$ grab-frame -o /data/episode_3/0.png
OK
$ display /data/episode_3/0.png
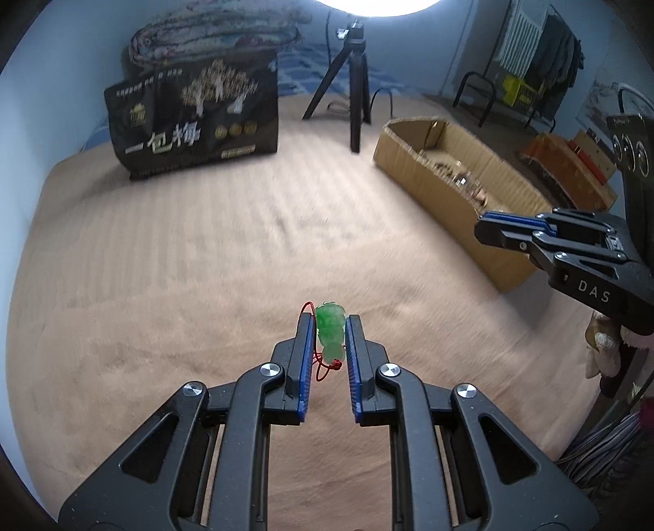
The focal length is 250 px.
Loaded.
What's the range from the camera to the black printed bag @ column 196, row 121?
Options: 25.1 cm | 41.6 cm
25.1 cm
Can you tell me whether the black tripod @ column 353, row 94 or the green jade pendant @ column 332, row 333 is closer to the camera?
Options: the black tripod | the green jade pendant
the green jade pendant
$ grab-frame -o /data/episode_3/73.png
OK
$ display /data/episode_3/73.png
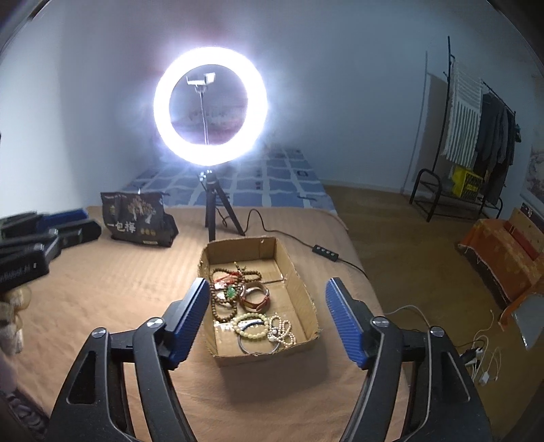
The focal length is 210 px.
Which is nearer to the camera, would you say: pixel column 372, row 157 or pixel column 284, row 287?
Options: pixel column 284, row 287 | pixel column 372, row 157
pixel column 284, row 287
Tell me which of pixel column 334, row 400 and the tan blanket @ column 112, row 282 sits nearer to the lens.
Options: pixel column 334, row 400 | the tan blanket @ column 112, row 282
pixel column 334, row 400
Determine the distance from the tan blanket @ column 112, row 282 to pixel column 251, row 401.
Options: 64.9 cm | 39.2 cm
39.2 cm
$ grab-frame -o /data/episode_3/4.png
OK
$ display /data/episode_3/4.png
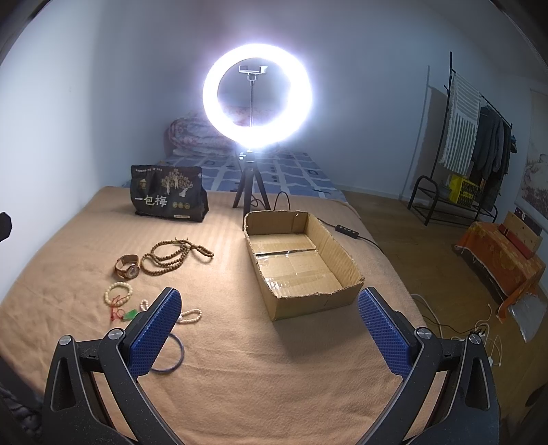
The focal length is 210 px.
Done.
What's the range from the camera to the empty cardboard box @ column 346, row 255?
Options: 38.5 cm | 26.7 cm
38.5 cm
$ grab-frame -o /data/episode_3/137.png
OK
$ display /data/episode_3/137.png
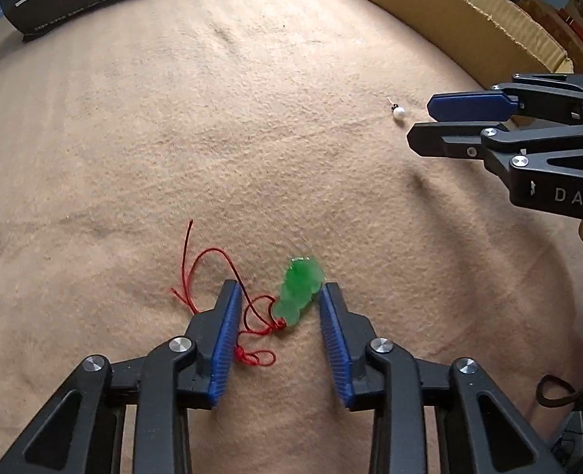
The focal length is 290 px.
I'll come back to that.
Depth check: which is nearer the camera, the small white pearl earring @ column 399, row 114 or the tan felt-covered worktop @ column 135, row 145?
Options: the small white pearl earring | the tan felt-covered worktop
the tan felt-covered worktop
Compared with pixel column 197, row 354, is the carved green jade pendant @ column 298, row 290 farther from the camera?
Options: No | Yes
Yes
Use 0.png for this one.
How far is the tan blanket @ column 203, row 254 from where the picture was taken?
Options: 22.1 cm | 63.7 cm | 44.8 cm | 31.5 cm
22.1 cm
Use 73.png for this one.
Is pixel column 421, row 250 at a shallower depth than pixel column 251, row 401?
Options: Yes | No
No
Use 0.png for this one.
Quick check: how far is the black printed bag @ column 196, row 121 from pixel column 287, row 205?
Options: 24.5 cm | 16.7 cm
16.7 cm
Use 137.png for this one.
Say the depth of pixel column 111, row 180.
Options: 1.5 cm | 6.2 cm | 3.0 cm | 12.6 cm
12.6 cm
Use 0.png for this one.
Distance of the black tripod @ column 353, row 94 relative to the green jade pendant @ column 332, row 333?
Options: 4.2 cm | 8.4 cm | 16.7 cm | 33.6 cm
33.6 cm
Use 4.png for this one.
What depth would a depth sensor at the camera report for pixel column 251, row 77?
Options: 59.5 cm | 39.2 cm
39.2 cm
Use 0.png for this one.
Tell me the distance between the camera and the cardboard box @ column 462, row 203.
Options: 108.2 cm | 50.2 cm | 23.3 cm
23.3 cm
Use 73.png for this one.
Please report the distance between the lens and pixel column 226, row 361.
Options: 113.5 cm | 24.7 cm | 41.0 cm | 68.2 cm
24.7 cm
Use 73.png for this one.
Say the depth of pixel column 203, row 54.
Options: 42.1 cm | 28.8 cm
28.8 cm
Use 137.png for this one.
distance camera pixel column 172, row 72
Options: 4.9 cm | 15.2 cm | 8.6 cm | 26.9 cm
15.2 cm
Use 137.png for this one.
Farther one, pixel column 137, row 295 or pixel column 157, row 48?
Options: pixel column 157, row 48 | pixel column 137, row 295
pixel column 157, row 48
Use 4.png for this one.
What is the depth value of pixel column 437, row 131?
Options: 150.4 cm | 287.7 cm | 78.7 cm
150.4 cm
